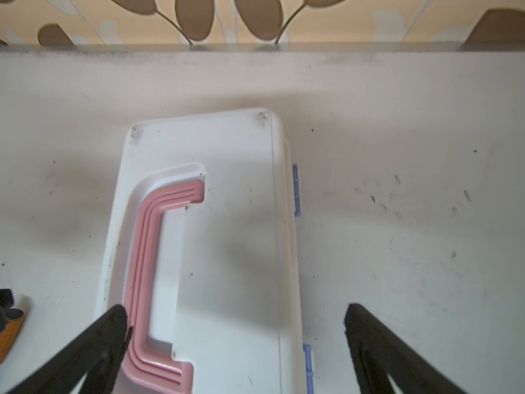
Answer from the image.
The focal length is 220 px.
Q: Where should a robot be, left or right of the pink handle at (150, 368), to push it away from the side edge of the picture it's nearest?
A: left
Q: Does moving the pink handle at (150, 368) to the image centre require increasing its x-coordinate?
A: yes
